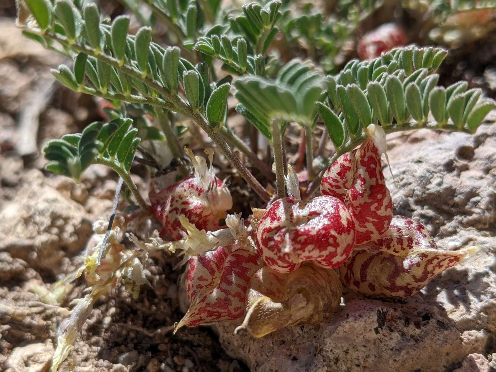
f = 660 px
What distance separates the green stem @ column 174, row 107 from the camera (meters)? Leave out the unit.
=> 0.107
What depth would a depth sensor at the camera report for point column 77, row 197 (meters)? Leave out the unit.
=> 0.149
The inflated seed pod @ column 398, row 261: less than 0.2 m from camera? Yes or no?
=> yes
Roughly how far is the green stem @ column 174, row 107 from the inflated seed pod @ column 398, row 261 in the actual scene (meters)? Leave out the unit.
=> 0.043
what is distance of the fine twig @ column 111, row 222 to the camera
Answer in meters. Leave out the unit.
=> 0.114
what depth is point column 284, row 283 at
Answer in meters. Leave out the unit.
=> 0.102
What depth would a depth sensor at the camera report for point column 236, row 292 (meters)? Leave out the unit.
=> 0.104
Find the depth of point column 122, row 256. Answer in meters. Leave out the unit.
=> 0.115
